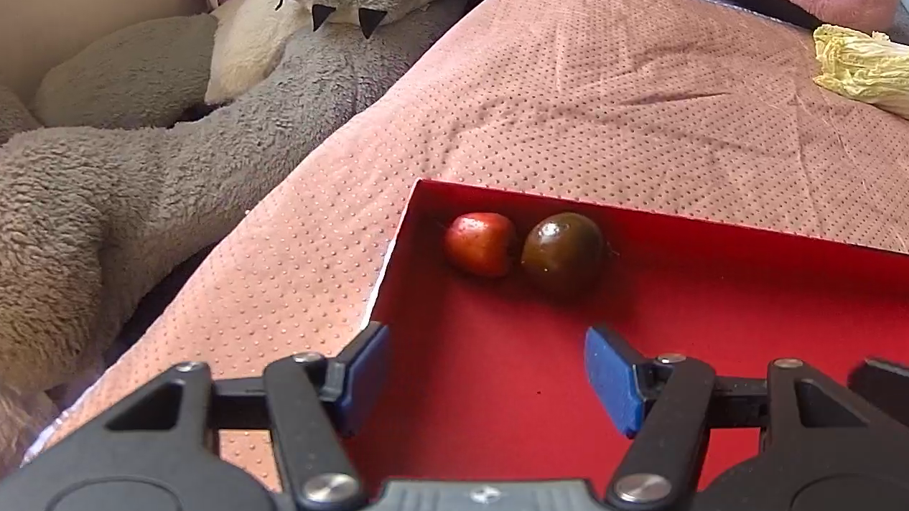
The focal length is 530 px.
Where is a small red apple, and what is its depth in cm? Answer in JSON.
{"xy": [479, 242], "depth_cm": 23.1}
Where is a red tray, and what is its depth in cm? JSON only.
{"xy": [730, 259], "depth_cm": 25.6}
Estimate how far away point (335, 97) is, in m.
0.70
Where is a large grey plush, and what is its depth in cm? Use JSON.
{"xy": [192, 137], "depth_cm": 64.4}
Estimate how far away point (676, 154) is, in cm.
34.0
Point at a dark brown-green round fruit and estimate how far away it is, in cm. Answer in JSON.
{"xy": [563, 252], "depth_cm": 22.5}
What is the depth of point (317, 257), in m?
0.26
